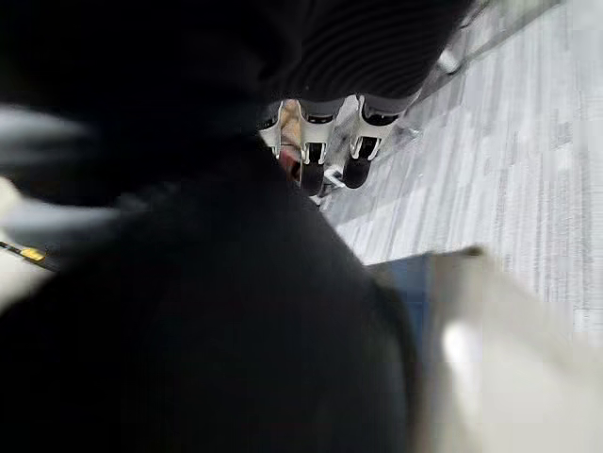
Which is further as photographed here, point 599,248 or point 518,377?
point 599,248

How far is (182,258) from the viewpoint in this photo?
0.170ft

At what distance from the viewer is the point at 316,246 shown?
0.075 meters

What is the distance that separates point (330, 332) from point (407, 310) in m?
0.044

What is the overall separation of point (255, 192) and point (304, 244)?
0.018 m

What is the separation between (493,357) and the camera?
0.384ft

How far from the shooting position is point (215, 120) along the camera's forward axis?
5.6 centimetres

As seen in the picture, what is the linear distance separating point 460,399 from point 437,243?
0.857 m

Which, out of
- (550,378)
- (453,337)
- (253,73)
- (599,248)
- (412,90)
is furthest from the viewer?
(599,248)

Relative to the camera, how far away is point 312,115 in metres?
0.115

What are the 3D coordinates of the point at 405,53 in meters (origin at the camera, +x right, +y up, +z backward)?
(0.024, 0.039, -0.060)

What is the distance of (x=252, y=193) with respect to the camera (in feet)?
0.215

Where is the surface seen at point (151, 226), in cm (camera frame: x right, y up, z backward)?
(-2.6, 0.2, -5.3)

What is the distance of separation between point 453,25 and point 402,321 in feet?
0.274

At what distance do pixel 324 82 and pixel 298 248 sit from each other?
37 millimetres

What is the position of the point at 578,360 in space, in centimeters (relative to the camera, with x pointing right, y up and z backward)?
(17.6, -7.5, -17.0)

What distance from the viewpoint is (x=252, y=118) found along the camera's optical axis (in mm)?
61

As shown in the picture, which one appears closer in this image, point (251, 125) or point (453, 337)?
point (251, 125)

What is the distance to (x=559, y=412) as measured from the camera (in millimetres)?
138

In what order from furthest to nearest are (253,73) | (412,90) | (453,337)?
(453,337), (412,90), (253,73)

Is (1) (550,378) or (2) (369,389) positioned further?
(1) (550,378)

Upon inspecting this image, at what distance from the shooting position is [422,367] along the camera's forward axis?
0.298ft

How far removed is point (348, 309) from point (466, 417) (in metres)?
0.059
